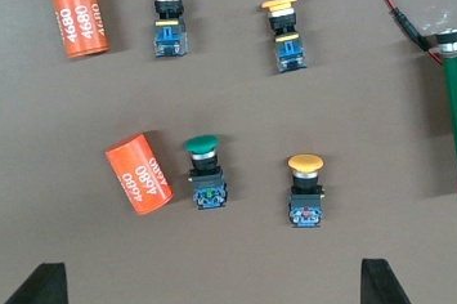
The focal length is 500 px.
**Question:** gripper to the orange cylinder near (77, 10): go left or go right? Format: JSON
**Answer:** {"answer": "left"}

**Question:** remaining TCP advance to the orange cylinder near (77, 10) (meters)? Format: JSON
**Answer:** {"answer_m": 0.366}

